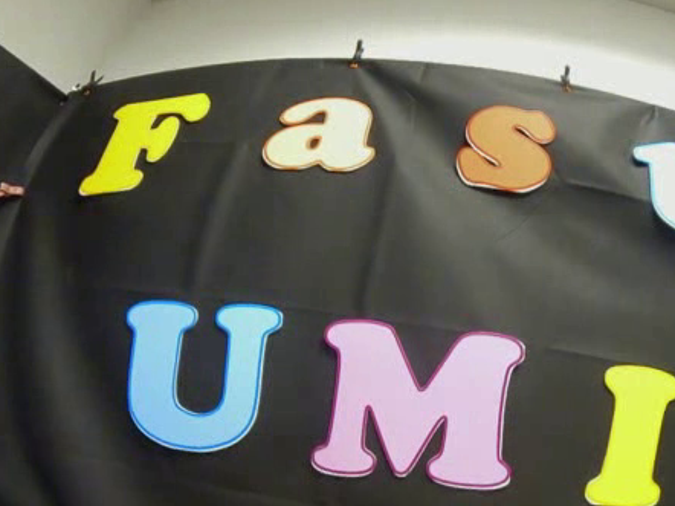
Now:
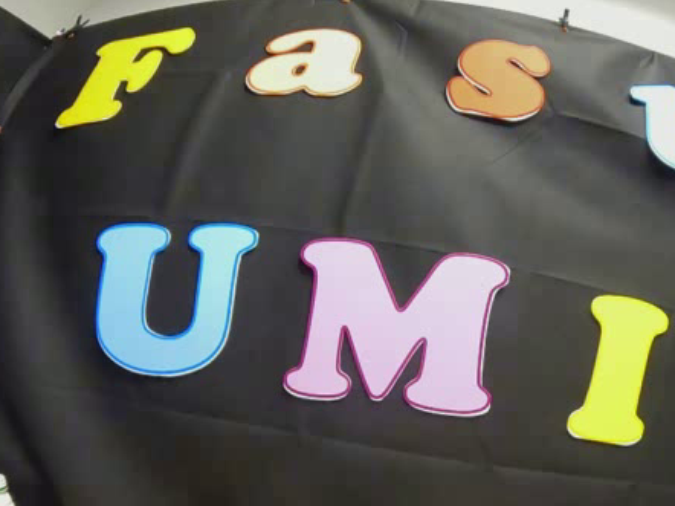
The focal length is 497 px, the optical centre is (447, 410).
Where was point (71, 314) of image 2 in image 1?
[102, 384]
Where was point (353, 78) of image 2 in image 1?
[366, 152]
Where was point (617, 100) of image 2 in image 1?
[621, 162]
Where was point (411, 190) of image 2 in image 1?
[427, 268]
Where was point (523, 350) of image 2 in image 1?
[540, 424]
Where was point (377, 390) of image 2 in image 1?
[402, 466]
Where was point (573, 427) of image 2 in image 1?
[591, 495]
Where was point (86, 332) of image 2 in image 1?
[118, 405]
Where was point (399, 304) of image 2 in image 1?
[420, 384]
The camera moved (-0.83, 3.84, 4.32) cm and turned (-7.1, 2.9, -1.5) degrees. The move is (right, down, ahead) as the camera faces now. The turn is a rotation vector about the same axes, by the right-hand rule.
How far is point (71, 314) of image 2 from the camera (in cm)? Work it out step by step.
Match in image 1: (102, 384)
Lens distortion: too large to triangulate
Depth ≈ 77.4 cm
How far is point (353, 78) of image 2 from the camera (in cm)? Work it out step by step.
Match in image 1: (366, 152)
Lens distortion: too large to triangulate
Depth ≈ 83.9 cm
